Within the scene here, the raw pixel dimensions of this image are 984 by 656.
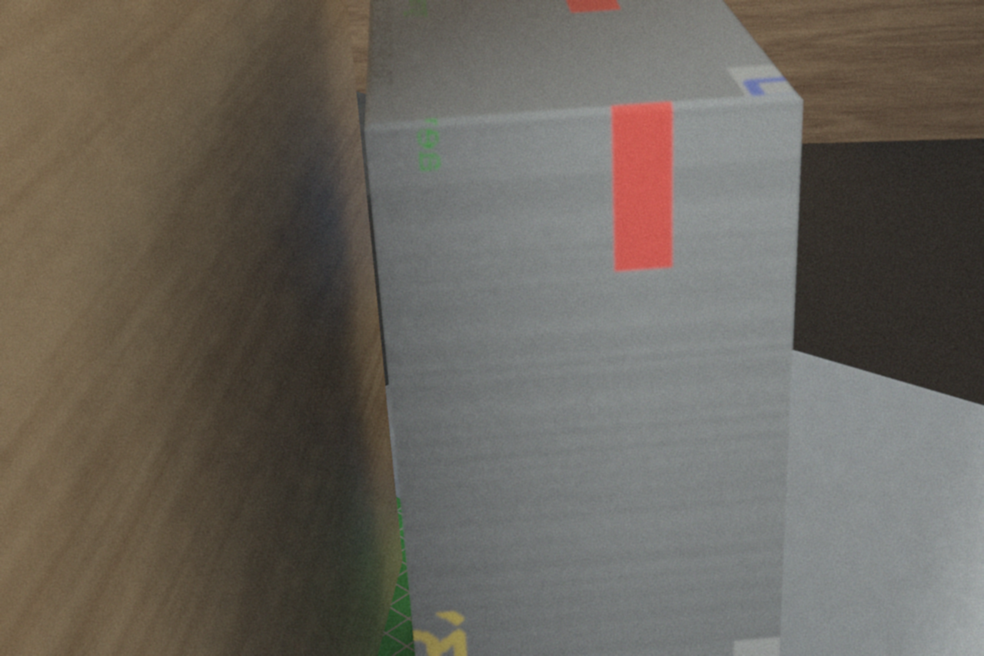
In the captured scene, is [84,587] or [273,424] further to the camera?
[273,424]

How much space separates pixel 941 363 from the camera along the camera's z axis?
8.056ft

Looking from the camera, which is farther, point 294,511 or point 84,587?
point 294,511

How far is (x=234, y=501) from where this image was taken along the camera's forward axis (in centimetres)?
28.0

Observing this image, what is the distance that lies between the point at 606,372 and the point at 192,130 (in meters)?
0.088

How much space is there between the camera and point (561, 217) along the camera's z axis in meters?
0.204

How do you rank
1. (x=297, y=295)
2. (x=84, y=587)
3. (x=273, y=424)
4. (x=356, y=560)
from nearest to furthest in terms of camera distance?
(x=84, y=587) → (x=273, y=424) → (x=297, y=295) → (x=356, y=560)

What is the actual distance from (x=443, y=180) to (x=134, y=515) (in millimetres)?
73

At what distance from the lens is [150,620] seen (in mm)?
234

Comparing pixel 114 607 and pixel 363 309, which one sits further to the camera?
pixel 363 309

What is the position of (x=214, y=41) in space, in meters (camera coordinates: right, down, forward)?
(-0.050, -0.052, 0.268)

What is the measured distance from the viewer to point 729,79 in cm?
20.6

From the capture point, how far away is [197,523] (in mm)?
258

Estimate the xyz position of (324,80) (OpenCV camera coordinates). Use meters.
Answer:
(-0.040, -0.059, 0.354)

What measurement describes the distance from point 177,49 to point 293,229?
0.266 feet

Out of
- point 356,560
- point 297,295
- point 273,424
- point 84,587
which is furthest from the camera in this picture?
point 356,560

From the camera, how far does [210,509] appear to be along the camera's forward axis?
265mm

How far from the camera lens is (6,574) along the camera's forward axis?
0.183 metres

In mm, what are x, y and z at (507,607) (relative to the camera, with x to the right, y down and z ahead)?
(2, 44, 234)

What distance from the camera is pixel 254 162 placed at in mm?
294

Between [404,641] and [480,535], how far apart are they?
0.206m

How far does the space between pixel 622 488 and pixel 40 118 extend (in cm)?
9.9
